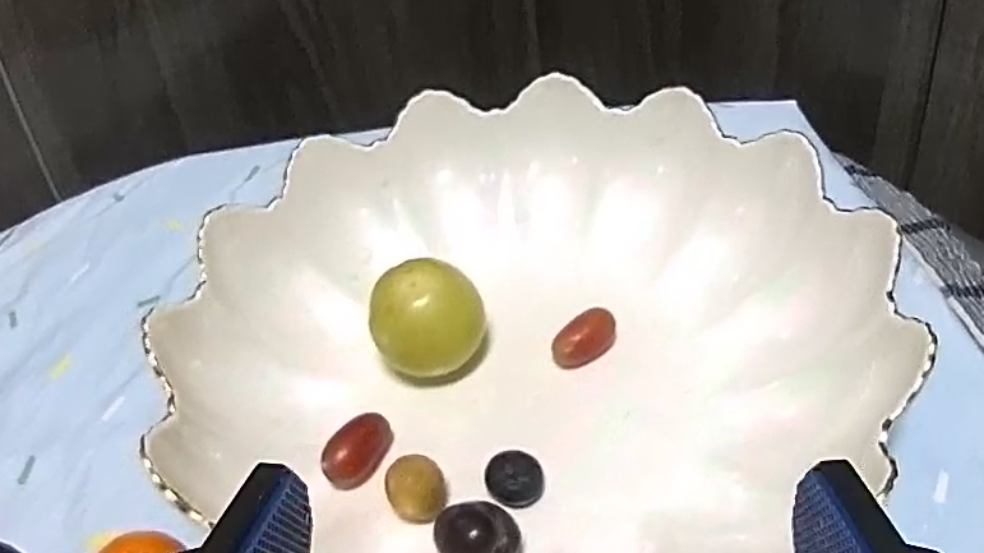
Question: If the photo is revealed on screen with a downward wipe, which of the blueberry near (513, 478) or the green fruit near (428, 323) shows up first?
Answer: the green fruit

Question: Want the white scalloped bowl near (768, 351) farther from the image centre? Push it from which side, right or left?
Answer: left

